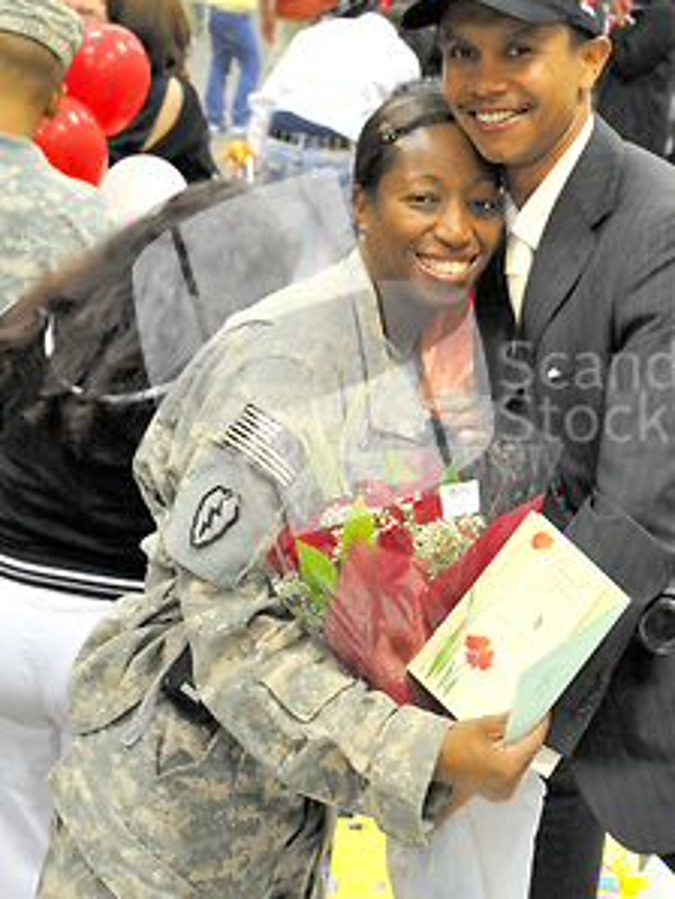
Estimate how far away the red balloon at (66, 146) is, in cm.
351.6
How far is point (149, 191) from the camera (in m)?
3.584
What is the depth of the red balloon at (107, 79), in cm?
393.6
